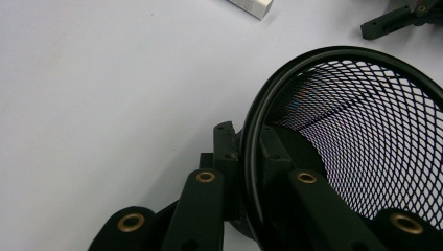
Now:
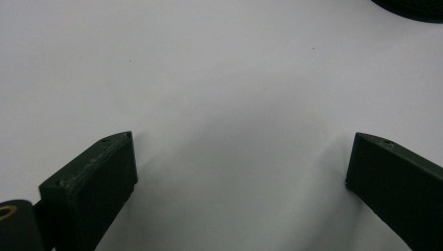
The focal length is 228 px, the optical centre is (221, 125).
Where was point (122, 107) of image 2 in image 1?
out of view
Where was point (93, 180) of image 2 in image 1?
on the gripper
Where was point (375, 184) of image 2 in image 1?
on the gripper
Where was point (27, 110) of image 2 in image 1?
out of view
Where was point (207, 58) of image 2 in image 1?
out of view
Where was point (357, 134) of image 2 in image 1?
on the gripper
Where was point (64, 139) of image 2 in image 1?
out of view
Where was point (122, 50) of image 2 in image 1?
out of view
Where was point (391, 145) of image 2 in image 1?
on the gripper
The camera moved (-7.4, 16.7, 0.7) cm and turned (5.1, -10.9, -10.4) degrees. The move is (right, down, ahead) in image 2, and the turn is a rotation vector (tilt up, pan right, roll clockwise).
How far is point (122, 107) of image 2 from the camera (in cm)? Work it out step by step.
In image 1: out of view, so can't triangulate
Depth by eye: about 11.9 cm
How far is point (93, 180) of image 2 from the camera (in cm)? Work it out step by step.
In image 1: it moves with the camera, so can't triangulate
Depth by eye: about 6.0 cm
